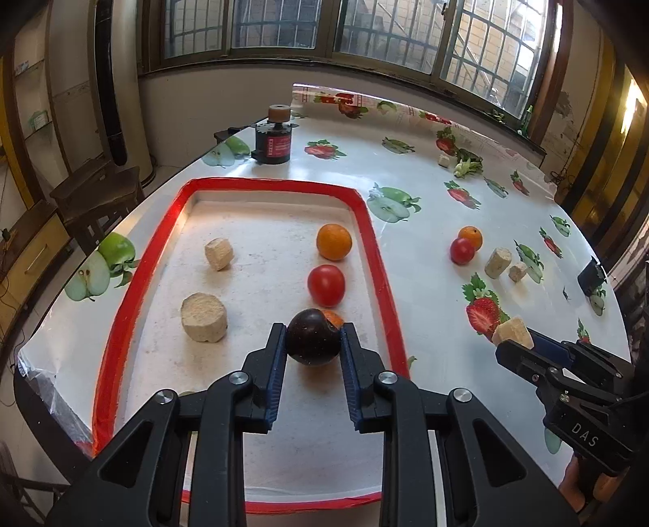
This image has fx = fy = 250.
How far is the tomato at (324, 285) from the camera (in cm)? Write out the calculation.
Real size ≈ 2.9 cm
Opposite edges: (307, 285), (344, 285)
Size in pixels = 344 − 307 = 37 px
Distance = focal length × real size ÷ size in pixels = 250 × 2.9 ÷ 37 = 19.6 cm
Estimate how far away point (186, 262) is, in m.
0.217
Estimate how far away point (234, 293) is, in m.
0.203
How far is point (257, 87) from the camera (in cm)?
117.6
